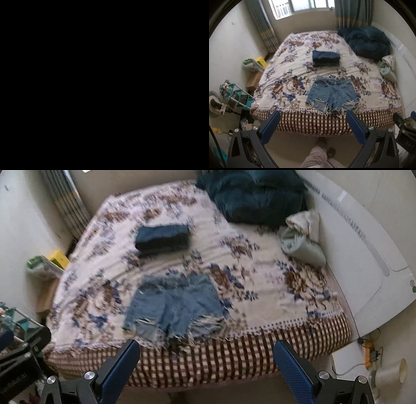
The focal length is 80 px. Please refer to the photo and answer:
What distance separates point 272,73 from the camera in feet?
3.07

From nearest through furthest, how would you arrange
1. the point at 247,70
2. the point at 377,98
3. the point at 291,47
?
the point at 377,98 < the point at 291,47 < the point at 247,70

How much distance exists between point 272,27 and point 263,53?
81.6 centimetres

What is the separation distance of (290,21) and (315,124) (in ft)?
6.93

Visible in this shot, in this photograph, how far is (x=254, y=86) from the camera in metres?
1.29

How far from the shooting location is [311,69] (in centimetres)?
85.8

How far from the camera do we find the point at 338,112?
0.59 m

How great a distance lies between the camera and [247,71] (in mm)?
1327

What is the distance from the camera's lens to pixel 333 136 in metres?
0.56

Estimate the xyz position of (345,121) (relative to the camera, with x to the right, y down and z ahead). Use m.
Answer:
(0.254, 0.266, 0.552)

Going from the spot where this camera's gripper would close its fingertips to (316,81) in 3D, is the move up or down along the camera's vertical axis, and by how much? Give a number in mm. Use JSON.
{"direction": "up", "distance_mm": 97}

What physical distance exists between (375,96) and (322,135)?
0.63m

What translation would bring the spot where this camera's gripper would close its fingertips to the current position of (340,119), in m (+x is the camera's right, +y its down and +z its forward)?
(0.218, 0.211, 0.435)

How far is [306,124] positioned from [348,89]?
0.48 m

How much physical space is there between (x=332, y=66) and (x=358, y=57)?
42.6cm

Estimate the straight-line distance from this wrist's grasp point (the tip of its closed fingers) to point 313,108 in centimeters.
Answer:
52.4

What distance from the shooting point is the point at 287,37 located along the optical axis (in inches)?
57.29

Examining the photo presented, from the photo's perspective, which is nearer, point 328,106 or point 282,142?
point 328,106

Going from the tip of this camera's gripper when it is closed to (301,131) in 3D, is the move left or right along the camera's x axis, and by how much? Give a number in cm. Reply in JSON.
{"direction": "left", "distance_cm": 9.6}

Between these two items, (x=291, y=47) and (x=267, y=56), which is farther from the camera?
(x=267, y=56)

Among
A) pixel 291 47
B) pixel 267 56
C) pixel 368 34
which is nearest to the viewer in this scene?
pixel 368 34

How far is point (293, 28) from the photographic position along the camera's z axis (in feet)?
5.09

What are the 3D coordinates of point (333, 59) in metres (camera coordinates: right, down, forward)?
(0.225, -0.301, 0.804)

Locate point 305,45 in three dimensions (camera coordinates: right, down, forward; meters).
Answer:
(-0.117, -0.668, 1.141)

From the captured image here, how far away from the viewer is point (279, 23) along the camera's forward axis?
1.39 m

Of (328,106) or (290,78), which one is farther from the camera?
(290,78)

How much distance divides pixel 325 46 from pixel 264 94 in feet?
3.52
